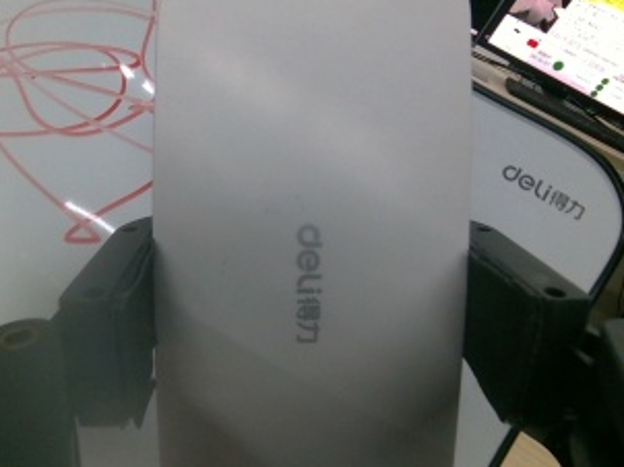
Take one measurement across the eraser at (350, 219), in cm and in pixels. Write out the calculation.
Physical size ≈ 5.9 cm
Endpoints: (153, 219), (468, 219)
Apparent size = 468 − 153 = 315 px
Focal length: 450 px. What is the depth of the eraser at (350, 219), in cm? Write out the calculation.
Distance from the camera = focal length × physical size / apparent size = 450 × 5.9 / 315 = 8.4 cm
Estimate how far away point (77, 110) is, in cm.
17.7
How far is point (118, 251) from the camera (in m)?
0.083
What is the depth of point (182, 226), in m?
0.085
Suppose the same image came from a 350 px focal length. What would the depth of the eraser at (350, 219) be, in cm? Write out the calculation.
Distance from the camera = focal length × physical size / apparent size = 350 × 5.9 / 315 = 6.6 cm
